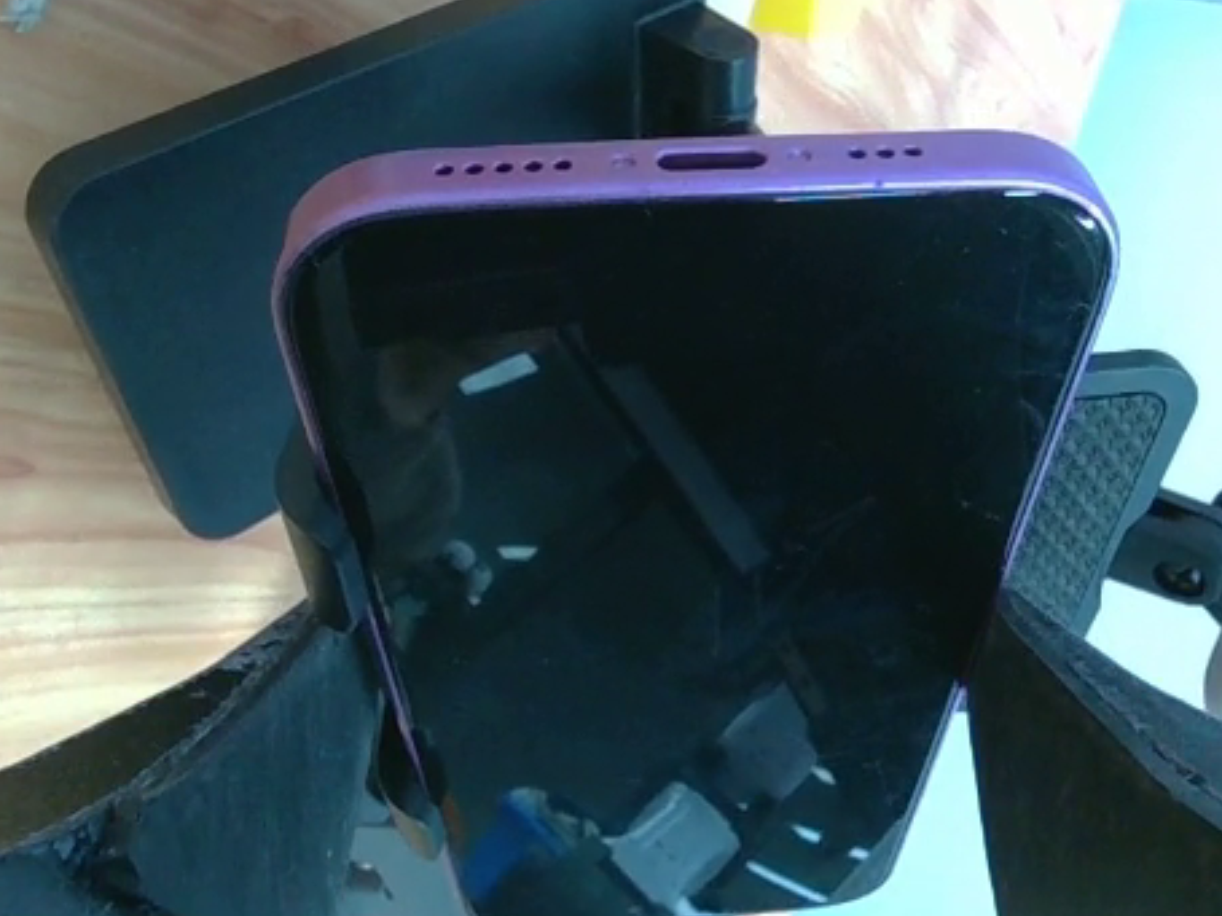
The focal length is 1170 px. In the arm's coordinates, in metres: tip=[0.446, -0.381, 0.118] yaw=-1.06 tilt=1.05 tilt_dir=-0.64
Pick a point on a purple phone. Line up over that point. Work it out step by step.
Purple phone: pixel (688, 361)
Where the gripper would land: (679, 608)
Gap right in the picture ≈ -0.022 m
Gap up in the picture ≈ 0.047 m
Picture right, in the arm's axes = (cos(yaw), sin(yaw)) = (cos(-1.06), sin(-1.06)) = (0.489, -0.872)
Picture up, in the arm's axes = (-sin(yaw), cos(yaw)) = (0.872, 0.489)
Move = gap right × picture right + gap up × picture up = -0.022 × (0.489, -0.872) + 0.047 × (0.872, 0.489) = (0.030, 0.042) m
Target = tip + move = (0.446, -0.381) + (0.030, 0.042) = (0.476, -0.339) m
Distance to move = √(0.030² + 0.042²) = 0.052 m
Lined up before the move (within 0.02 m)? 0.052 ≥ 0.02, so no
